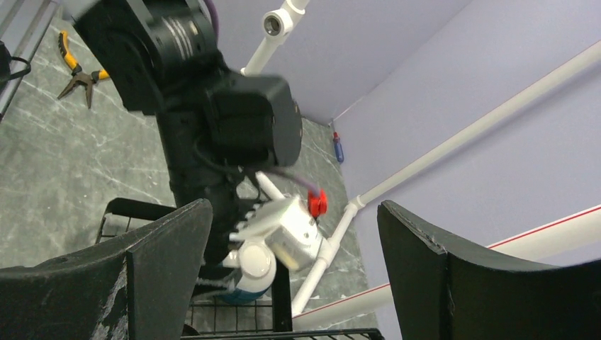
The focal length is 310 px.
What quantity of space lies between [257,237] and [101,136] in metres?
0.413

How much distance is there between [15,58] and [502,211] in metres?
0.843

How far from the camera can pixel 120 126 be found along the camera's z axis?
0.541m

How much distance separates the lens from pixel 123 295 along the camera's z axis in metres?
0.078

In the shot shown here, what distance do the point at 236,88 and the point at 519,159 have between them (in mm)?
560

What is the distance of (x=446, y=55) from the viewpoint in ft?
2.398

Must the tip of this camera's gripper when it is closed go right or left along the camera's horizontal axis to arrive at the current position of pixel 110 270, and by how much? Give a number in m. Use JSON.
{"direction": "left", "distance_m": 0.041}

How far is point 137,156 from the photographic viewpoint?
53.2 centimetres

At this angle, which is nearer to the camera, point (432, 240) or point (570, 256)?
point (432, 240)

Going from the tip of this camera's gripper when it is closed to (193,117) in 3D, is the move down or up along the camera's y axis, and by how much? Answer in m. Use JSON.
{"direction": "up", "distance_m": 0.058}

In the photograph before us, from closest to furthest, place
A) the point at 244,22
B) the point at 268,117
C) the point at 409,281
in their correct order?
the point at 409,281 < the point at 268,117 < the point at 244,22

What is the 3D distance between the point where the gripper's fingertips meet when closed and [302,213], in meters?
0.121

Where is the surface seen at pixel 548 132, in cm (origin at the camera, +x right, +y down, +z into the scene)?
(42.6, -6.3, 53.5)

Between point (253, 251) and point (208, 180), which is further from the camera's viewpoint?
point (253, 251)

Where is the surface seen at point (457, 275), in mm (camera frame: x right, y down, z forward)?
(35, 25, 71)

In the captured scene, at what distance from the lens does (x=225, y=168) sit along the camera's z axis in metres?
0.258

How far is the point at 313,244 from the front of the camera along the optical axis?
25.8 cm

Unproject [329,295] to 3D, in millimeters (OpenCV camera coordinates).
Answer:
(50, 266, 642)

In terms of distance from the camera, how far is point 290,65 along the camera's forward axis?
778mm

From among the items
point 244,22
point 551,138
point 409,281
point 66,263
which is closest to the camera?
point 66,263

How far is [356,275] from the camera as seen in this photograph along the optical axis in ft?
2.377

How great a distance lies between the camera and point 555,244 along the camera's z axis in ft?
0.835

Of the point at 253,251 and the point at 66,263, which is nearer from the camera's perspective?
the point at 66,263

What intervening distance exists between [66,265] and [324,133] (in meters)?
0.893

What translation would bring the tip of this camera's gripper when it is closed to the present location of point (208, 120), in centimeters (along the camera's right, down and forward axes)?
(-6.9, -5.5, 8.4)

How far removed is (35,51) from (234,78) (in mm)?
506

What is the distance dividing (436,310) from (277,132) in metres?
0.161
